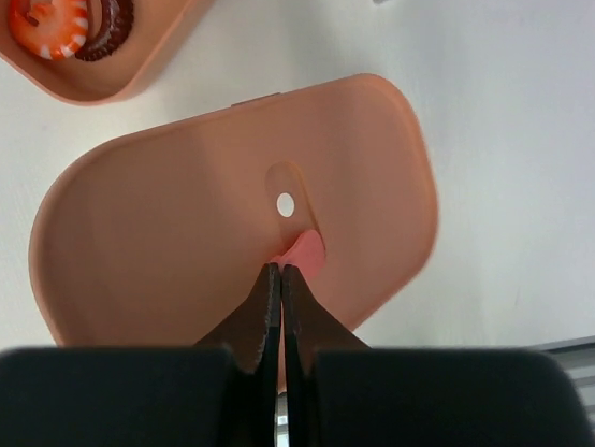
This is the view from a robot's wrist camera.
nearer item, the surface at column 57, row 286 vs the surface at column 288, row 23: The surface at column 57, row 286
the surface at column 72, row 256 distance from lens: 5.2 inches
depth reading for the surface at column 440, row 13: 10.4 inches
